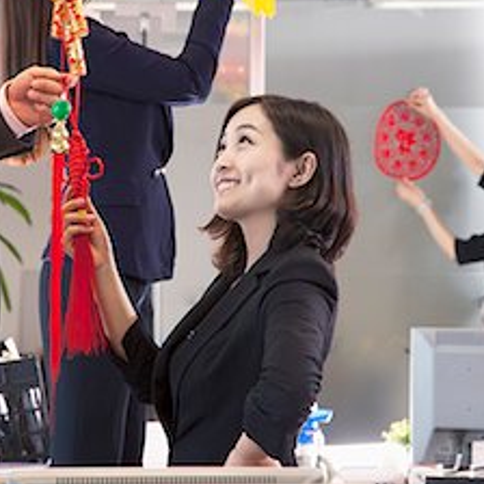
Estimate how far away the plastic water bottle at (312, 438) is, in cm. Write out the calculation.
Edges: (316, 402), (300, 465)
Actual span ≈ 15.1 cm
Apparent span = √((316 − 300)² + (465 − 402)²) = 65 px
Focal length ≈ 1680 px
Distance from the camera = focal length × actual span / apparent span = 1680 × 15.1 / 65 = 390.3 cm
